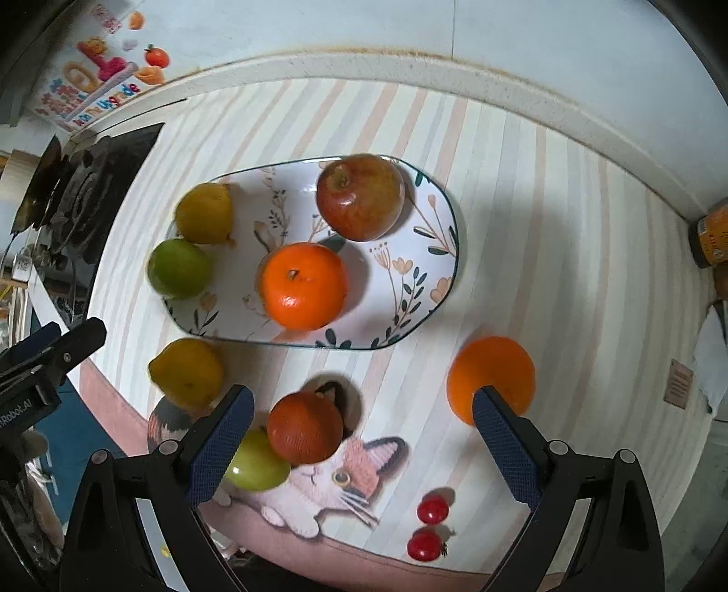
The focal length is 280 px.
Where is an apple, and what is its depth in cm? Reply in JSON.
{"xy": [360, 198], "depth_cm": 16.9}
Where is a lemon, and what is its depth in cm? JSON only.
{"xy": [205, 214], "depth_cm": 20.1}
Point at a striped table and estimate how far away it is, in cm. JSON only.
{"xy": [546, 205], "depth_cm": 20.8}
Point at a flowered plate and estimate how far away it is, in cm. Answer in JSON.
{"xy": [410, 273], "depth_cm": 21.0}
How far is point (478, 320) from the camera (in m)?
0.21
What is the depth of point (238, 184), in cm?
23.4
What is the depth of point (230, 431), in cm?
8.7
